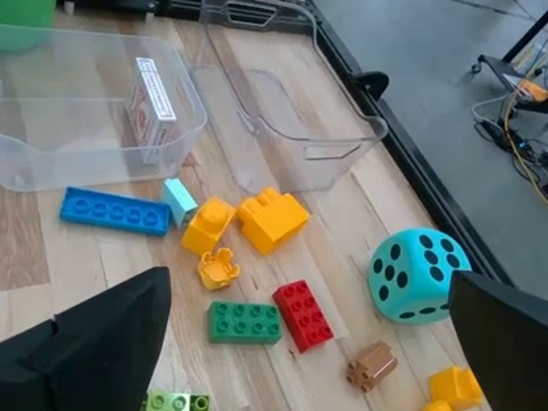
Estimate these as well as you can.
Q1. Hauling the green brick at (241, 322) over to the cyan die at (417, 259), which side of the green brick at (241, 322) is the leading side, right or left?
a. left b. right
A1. b. right

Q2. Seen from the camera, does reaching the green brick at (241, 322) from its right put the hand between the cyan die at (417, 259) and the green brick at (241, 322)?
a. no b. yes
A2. b. yes

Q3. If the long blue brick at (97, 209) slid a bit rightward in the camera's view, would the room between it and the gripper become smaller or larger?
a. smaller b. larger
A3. a. smaller

